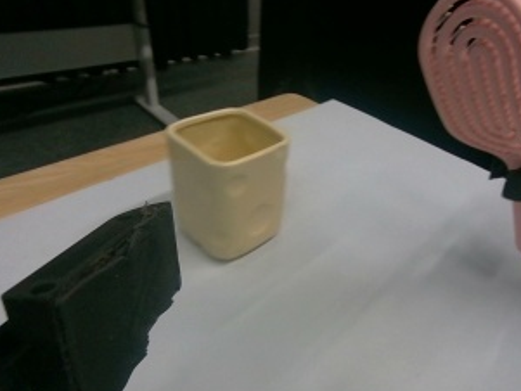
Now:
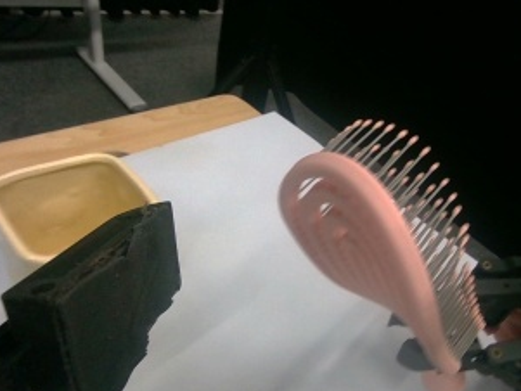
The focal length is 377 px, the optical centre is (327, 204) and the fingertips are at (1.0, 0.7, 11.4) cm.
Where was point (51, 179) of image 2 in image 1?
[202, 128]
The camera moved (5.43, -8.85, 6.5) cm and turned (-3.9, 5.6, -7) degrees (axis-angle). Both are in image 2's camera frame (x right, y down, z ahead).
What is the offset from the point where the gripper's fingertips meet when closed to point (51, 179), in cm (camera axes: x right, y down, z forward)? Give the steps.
Match in image 1: (202, 128)
Lens distortion: small
Without the rotation = (202, 128) rotated by (3.9, -5.6, 7) degrees = (170, 80)
Shift in x = 170 - 51 = 119 px
Pixels from centre = 170 - 327 = -157 px
Depth = (focal length * move right - pixels from centre * move ahead) / shift = (377 * 5.43 - (-157) * 6.5) / 119 = (2047.11 - (-1020.5)) / 119 = 3067.61 / 119 = 25.8 cm
Right of the camera: about -19.1 cm
Down from the camera: about -1.8 cm
From the fingertips = (right, down, depth) - fingertips = (-19.1, -1.8, 25.8) - (1.0, 0.7, 11.4) = (-20.1, -2.5, 14.4) cm
Is that point where the fingertips would close? no
